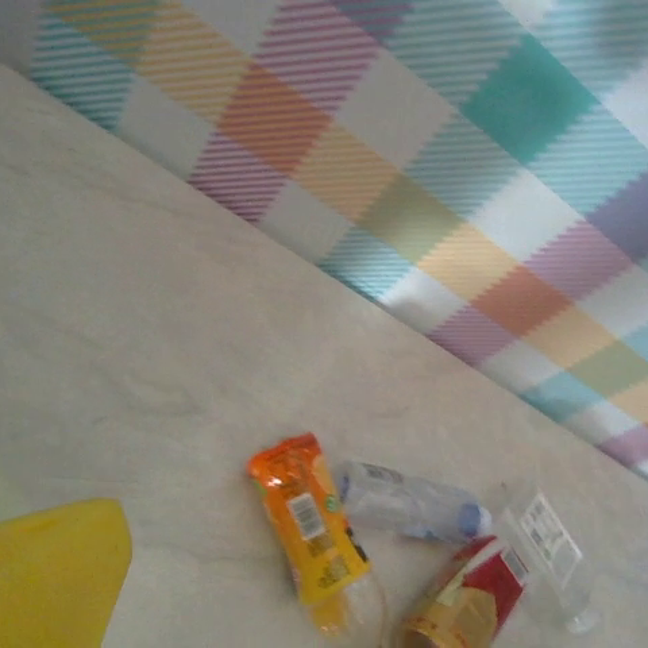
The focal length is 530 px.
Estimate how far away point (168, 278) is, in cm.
51.3
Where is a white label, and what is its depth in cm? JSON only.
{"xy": [542, 525], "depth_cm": 58.5}
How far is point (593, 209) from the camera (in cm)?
54.1
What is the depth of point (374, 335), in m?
0.647
